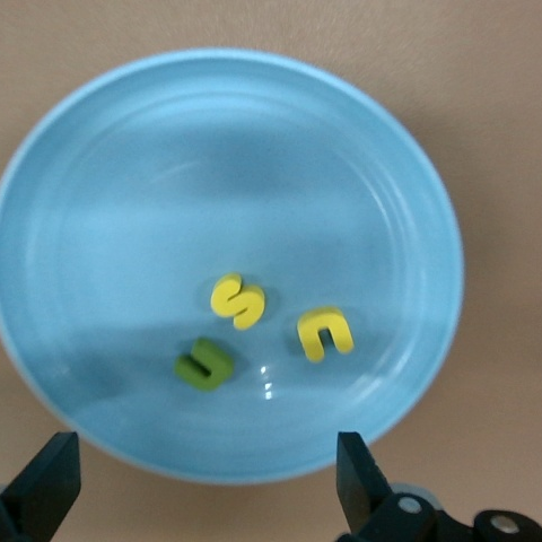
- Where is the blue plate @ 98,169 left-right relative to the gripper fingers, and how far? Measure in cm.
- 4.7 centimetres to the left
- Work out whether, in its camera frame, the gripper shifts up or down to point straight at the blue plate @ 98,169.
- Up
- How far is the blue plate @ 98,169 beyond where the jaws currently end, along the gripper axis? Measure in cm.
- About 2.6 centimetres
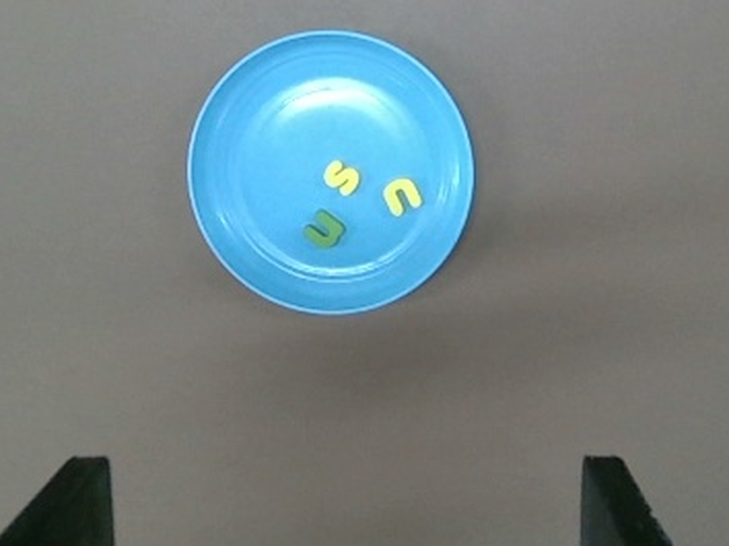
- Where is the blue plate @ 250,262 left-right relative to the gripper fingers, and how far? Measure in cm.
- 9.7 centimetres to the left
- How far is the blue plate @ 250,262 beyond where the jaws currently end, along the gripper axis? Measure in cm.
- About 40.3 centimetres
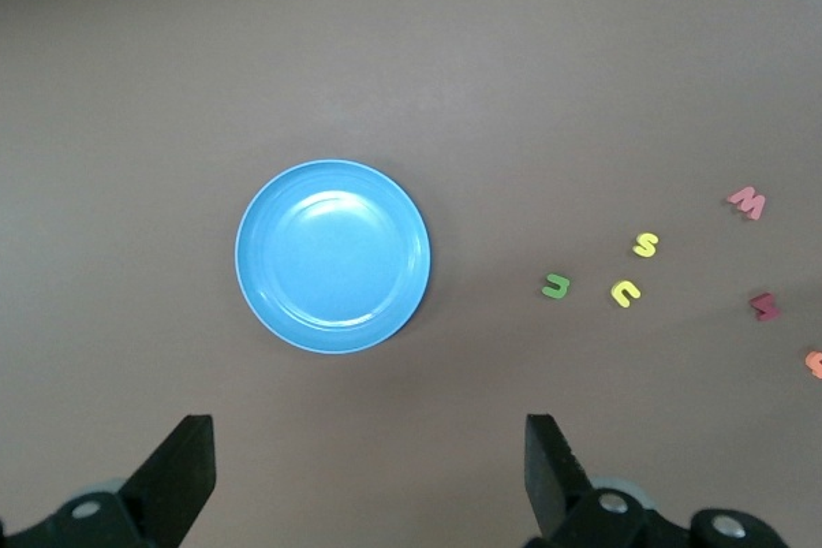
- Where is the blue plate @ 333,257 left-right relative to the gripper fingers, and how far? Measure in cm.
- 6.4 centimetres to the left
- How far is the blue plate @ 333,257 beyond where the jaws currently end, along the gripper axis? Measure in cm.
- About 39.0 centimetres
